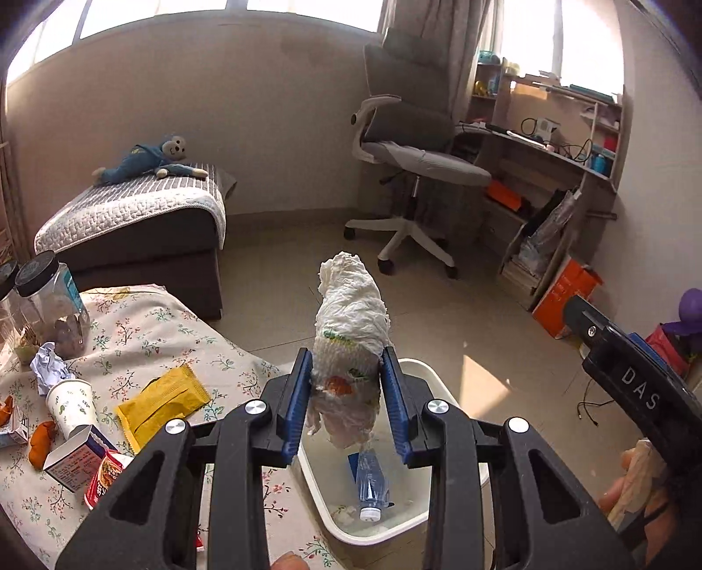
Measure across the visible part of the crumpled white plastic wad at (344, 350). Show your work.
True span ~ 2.7 cm
Endpoints: (313, 347), (381, 354)
Span in the image = sqrt((381 - 313)**2 + (354 - 347)**2) = 68 px
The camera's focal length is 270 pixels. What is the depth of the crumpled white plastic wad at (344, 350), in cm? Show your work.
Depth = focal length * true span / span in the image = 270 * 2.7 / 68 = 10.7 cm
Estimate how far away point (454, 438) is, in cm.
6.2
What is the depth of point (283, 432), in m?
0.070
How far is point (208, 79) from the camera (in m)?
0.739
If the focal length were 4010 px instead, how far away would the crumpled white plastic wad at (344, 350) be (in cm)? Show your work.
Depth = focal length * true span / span in the image = 4010 * 2.7 / 68 = 159.2 cm
